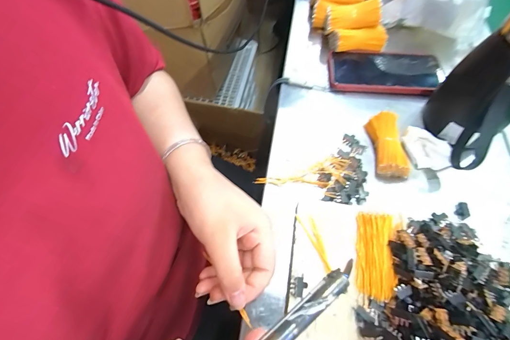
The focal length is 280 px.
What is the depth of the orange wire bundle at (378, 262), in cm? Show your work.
Edge pixels: (376, 213), (376, 301)
Real span ≈ 8.5 cm
Apparent span = 301 - 213 = 88 px
Distance = focal length × real span / apparent span = 280 × 8.5 / 88 = 27.0 cm
